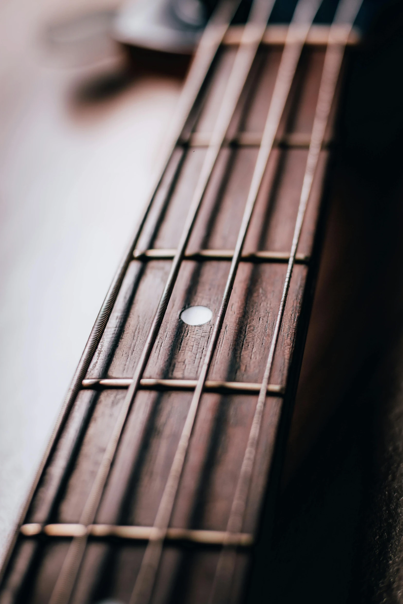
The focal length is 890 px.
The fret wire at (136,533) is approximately 0.1 inches in width.
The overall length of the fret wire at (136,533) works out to 1.8 inches.
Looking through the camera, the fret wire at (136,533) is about 7.0 inches away.
